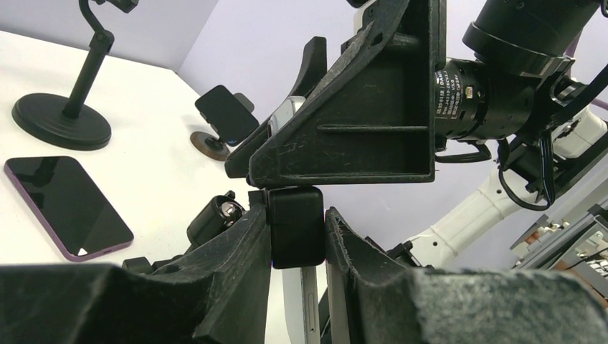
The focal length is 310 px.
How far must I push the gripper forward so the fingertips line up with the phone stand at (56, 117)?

Approx. 23.9 centimetres

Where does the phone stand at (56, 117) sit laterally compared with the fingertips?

Left by 34.1 centimetres

